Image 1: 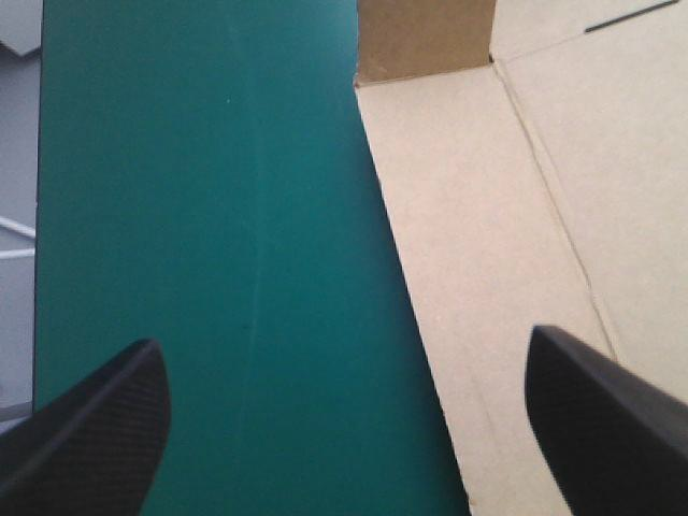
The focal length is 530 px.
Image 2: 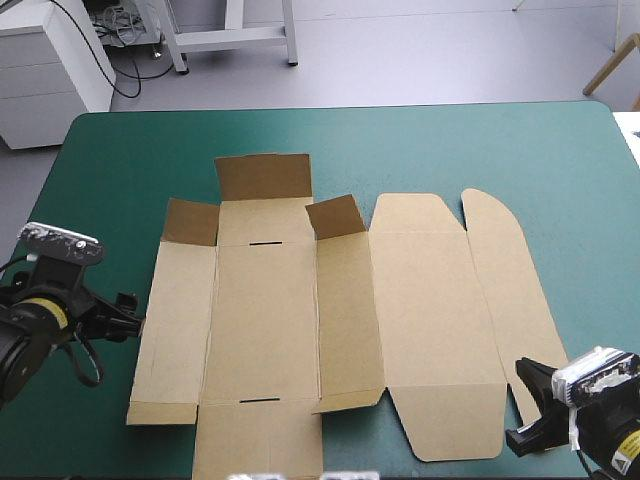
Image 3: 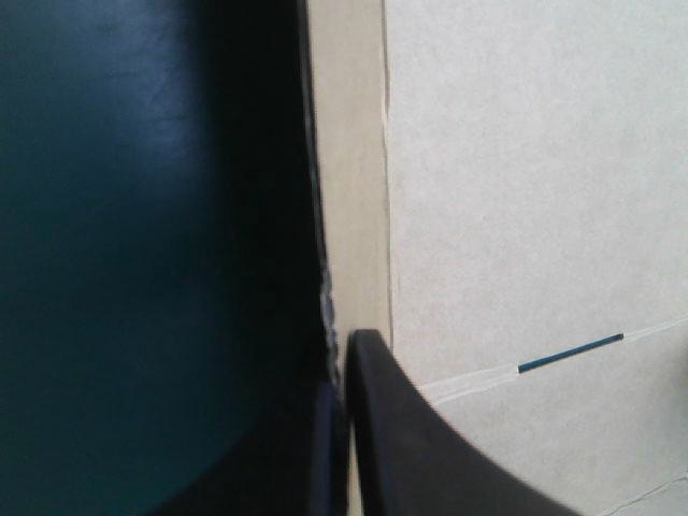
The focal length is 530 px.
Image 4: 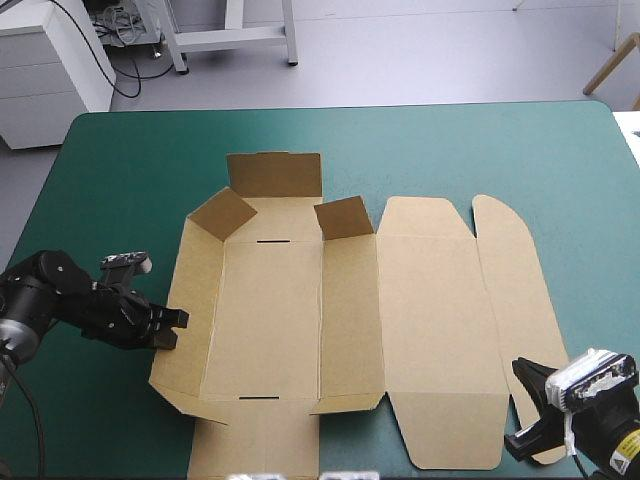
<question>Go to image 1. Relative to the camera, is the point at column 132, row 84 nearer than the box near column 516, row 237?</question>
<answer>no</answer>
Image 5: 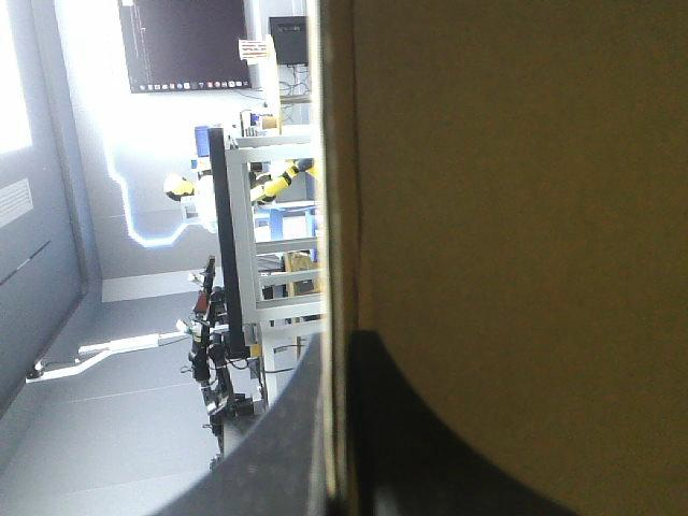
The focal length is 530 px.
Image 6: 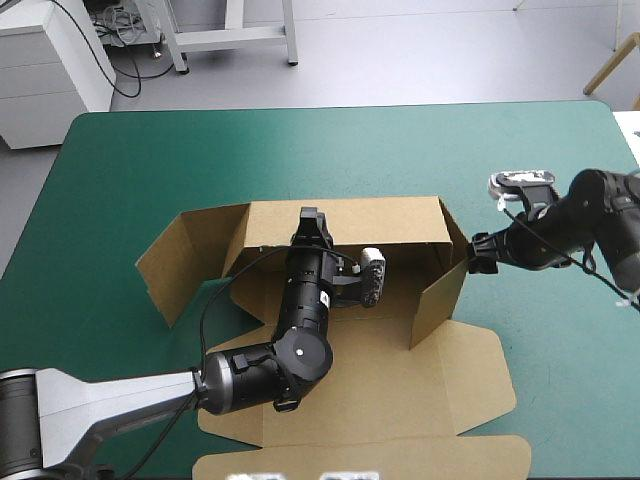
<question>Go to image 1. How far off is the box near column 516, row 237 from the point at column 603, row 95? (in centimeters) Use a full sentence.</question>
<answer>As the crow flies, the point at column 603, row 95 to the box near column 516, row 237 is 10.7 cm.</answer>
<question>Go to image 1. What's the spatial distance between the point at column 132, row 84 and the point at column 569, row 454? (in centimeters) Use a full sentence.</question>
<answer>The 3D distance between the point at column 132, row 84 and the point at column 569, row 454 comes to 45.2 cm.</answer>
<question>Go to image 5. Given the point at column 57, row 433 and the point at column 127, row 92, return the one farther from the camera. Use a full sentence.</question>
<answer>Of the two, the point at column 57, row 433 and the point at column 127, row 92, the farther is the point at column 127, row 92.</answer>
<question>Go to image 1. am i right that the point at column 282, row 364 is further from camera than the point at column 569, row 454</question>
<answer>yes</answer>
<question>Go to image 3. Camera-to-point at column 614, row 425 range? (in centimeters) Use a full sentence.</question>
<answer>The camera's distance to the point at column 614, row 425 comes out to 26.3 cm.</answer>
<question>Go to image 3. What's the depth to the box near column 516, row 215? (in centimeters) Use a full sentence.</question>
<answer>The image puts the box near column 516, row 215 at a depth of 21.1 cm.</answer>
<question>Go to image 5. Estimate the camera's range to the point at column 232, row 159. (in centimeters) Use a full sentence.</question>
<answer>The distance from the camera to the point at column 232, row 159 is 156.9 cm.</answer>
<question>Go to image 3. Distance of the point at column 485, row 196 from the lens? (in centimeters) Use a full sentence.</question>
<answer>The image puts the point at column 485, row 196 at a depth of 20.3 cm.</answer>
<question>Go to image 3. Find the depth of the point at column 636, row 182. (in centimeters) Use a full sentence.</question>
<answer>The range from the camera to the point at column 636, row 182 is 23.2 cm.</answer>
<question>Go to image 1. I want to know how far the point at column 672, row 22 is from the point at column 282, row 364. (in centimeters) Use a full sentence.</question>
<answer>The distance of the point at column 672, row 22 from the point at column 282, row 364 is about 33.0 cm.</answer>
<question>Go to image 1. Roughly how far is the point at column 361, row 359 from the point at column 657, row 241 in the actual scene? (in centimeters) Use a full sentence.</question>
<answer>The point at column 361, row 359 and the point at column 657, row 241 are 18.3 cm apart.</answer>
